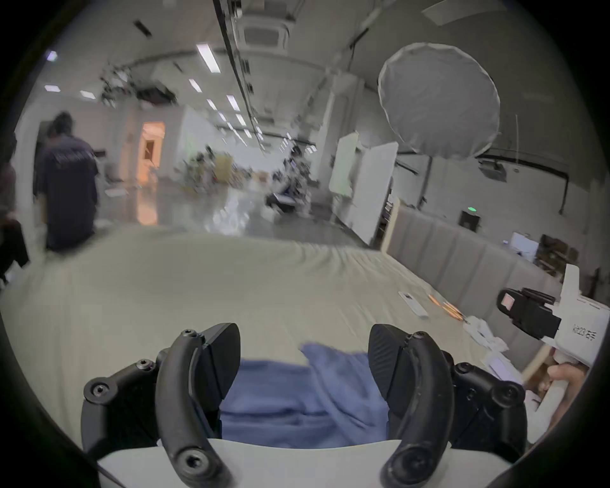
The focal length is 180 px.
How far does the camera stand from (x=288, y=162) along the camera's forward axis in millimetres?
3635

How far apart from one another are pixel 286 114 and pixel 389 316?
321.00 inches

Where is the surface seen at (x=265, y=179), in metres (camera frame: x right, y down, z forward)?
(-1.522, -2.479, 6.524)

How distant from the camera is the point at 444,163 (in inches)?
250.12

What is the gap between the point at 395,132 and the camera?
1.04 m

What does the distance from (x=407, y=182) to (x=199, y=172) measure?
9699 mm

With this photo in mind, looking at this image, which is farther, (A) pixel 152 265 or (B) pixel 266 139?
(B) pixel 266 139

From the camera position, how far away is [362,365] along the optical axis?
0.34m

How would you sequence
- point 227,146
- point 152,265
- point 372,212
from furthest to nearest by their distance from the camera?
point 227,146 > point 372,212 > point 152,265

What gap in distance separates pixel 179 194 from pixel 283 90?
5544 mm

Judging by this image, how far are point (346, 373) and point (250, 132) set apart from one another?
26.510 feet

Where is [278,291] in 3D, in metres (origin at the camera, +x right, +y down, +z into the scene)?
(-0.086, 0.148, 0.561)

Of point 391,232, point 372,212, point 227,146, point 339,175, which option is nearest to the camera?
point 391,232

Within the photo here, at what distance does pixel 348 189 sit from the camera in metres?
3.73

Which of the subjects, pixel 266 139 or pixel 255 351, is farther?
pixel 266 139

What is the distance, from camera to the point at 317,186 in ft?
13.24

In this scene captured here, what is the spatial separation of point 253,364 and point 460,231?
3.166 feet

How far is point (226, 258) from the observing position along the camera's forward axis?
669 millimetres

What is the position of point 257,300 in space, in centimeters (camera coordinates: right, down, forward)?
(-13.7, 15.9, 49.2)

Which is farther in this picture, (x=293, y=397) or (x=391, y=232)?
(x=391, y=232)

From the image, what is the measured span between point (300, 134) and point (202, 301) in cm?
781.3

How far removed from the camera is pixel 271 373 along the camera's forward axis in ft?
0.96

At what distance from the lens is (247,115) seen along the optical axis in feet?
19.57
